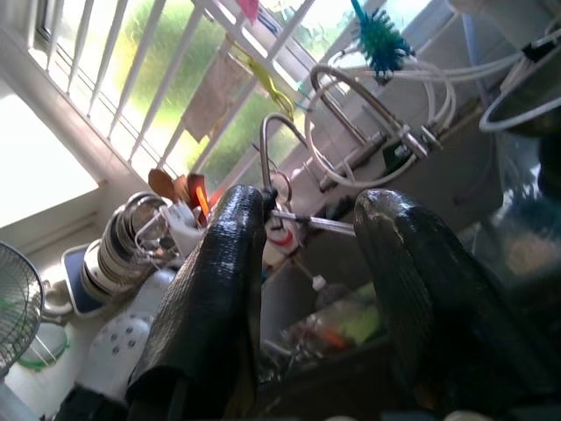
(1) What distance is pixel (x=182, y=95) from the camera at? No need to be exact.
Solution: 95cm
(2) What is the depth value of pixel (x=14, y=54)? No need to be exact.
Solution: 114cm
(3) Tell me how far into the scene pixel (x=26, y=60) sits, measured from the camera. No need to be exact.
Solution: 112cm
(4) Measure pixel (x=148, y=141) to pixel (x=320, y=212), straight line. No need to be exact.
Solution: 64cm
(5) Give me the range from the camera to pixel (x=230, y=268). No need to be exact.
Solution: 6cm
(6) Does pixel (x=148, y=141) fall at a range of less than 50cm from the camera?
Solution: no
